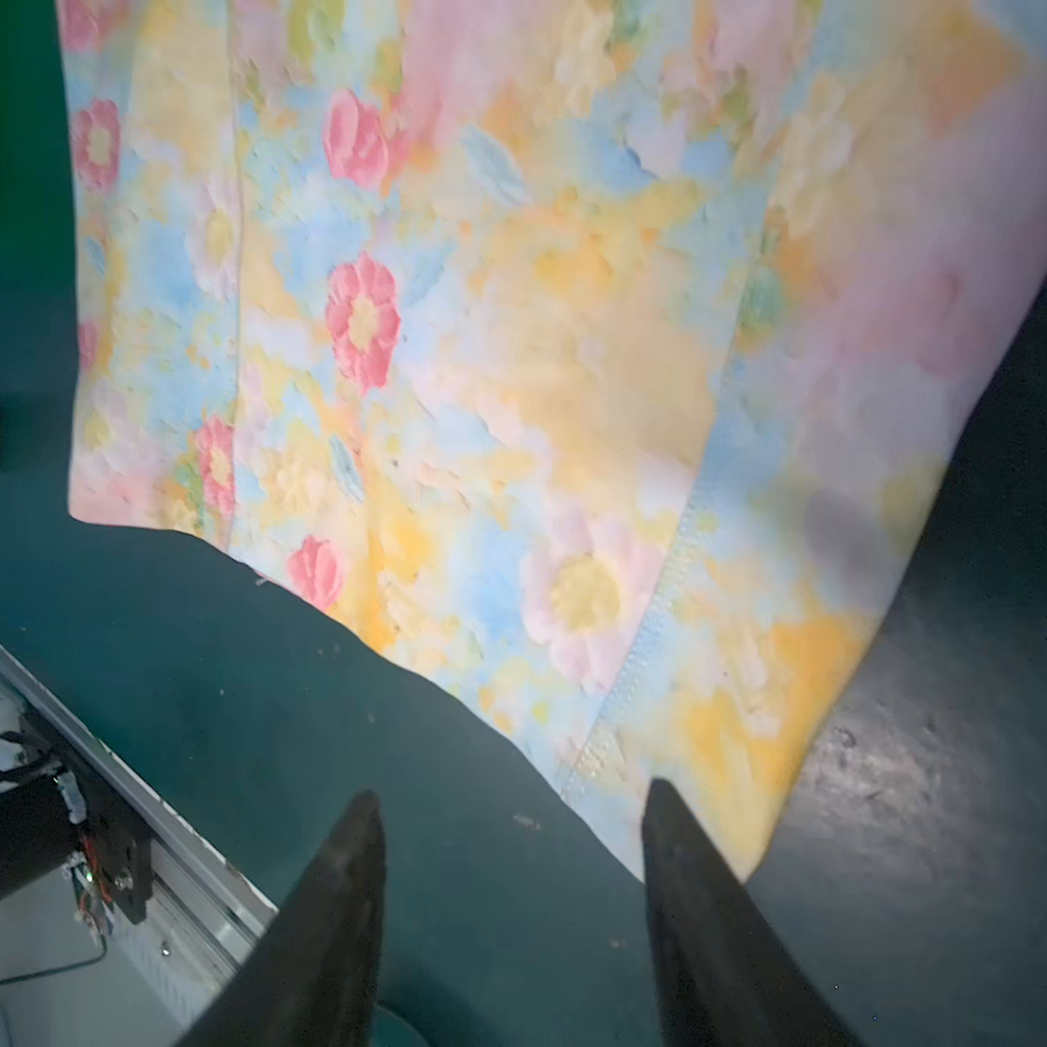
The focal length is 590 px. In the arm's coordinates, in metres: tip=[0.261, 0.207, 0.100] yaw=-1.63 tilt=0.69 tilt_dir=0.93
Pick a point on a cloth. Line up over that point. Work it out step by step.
Cloth: at (557, 296)
Where the gripper would land: (658, 658)
Error right in the picture ≈ -0.032 m
Error up in the picture ≈ 0.092 m
Picture right, in the arm's axes = (cos(yaw), sin(yaw)) = (cos(-1.63), sin(-1.63)) = (-0.059, -0.998)
Picture up, in the arm's axes = (-sin(yaw), cos(yaw)) = (0.998, -0.059)
Move = error right · picture right + error up · picture up = -0.032 · (-0.059, -0.998) + 0.092 · (0.998, -0.059) = (0.094, 0.027) m
Goal = tip + move = (0.261, 0.207) + (0.094, 0.027) = (0.355, 0.234) m
Length of the move = √(0.094² + 0.027²) = 0.098 m
Lined up to begin with (within 0.02 m)? 0.098 ≥ 0.02, so no
